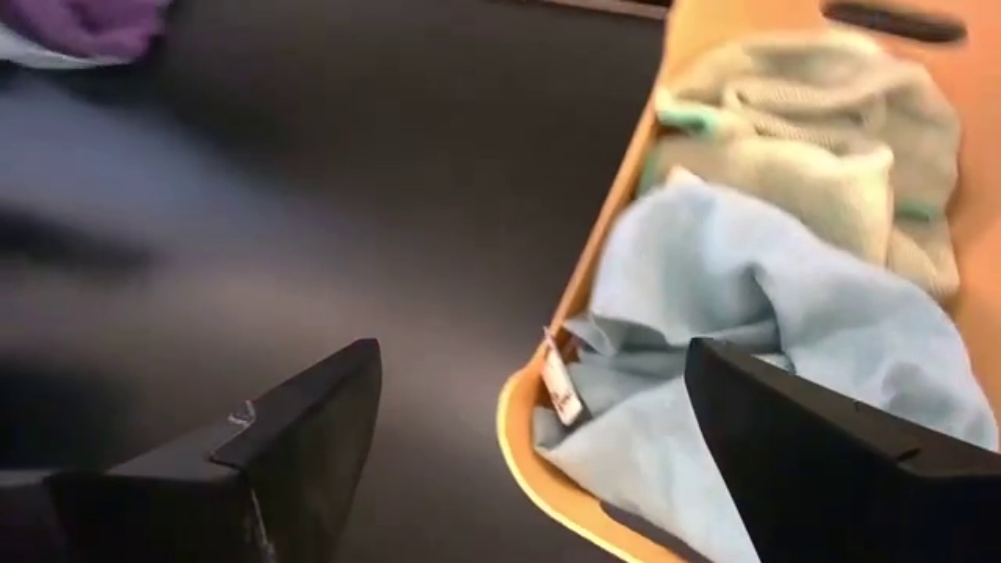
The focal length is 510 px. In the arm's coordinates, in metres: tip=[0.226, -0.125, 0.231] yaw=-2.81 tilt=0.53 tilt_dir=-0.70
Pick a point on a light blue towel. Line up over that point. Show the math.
Light blue towel: pixel (751, 313)
Going straight down, the gripper lands at: (608, 345)
Error right in the image ~ 0.065 m
Error up in the image ~ 0.016 m
Image right, in the arm's axes = (cos(yaw), sin(yaw)) = (cos(-2.81), sin(-2.81)) = (-0.946, -0.326)
Image up, in the arm's axes = (-sin(yaw), cos(yaw)) = (0.326, -0.946)
Move = error right * image right + error up * image up = 0.065 * (-0.946, -0.326) + 0.016 * (0.326, -0.946) = (-0.056, -0.036) m
Target = tip + move = (0.226, -0.125) + (-0.056, -0.036) = (0.170, -0.161) m
Length of the move = sqrt((-0.056)**2 + (-0.036)**2) = 0.067 m
Lined up before the move (within 0.02 m)? 0.067 >= 0.02, so no
